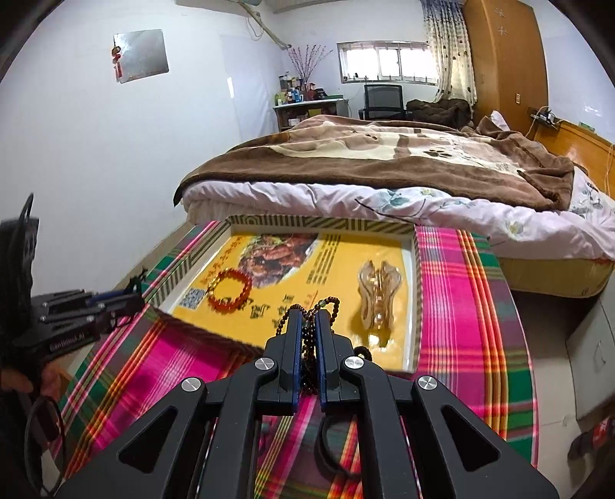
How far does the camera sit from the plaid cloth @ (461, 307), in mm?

237 mm, roughly.

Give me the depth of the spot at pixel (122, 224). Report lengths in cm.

That's 107.3 cm.

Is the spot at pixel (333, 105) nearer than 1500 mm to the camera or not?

No.

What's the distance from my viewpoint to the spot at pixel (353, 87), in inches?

Its depth is about 85.3 in.

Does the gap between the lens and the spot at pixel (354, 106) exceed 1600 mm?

Yes.

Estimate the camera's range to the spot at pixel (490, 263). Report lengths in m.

Depth: 0.280 m.

